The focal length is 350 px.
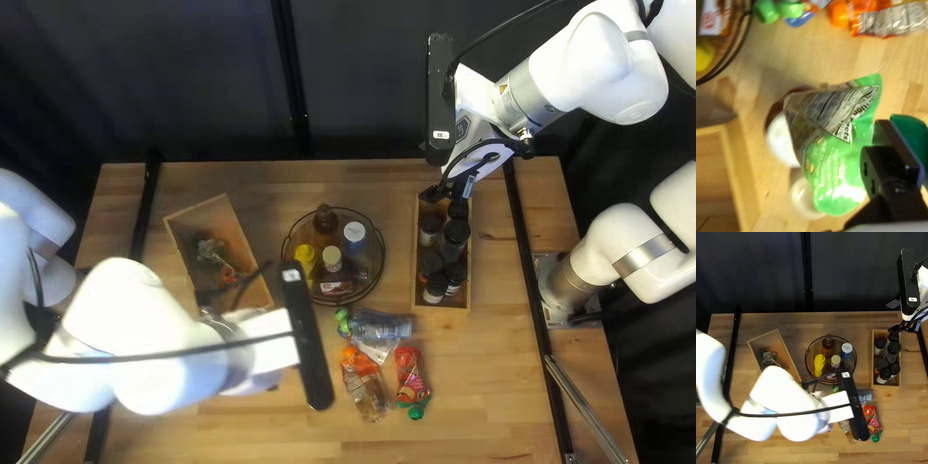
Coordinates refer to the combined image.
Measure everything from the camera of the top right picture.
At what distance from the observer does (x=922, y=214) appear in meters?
0.104

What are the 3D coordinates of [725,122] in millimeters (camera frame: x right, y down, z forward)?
(-108, 8, 432)

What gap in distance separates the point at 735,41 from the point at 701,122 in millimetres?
125

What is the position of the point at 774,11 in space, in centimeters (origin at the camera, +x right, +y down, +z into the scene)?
(-4.5, -12.5, 41.7)

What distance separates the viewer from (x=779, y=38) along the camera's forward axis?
44.7cm

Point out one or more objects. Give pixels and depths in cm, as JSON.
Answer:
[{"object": "counter", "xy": [793, 75], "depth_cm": 45.5}, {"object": "white-capped bottle", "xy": [781, 140], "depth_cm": 31.8}]

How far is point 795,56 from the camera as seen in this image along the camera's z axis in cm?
45.0

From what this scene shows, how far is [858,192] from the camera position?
19.4 centimetres

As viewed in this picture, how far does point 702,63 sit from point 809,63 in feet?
0.434

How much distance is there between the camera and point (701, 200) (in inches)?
19.62

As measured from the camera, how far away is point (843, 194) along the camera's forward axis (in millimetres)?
193

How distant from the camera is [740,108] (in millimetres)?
471

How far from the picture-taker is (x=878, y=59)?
1.447ft

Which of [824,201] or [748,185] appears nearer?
[824,201]

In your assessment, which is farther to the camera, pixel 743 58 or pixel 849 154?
pixel 743 58

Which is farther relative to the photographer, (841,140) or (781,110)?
(781,110)

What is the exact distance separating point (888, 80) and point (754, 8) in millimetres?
185

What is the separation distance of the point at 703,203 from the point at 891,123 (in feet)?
1.360
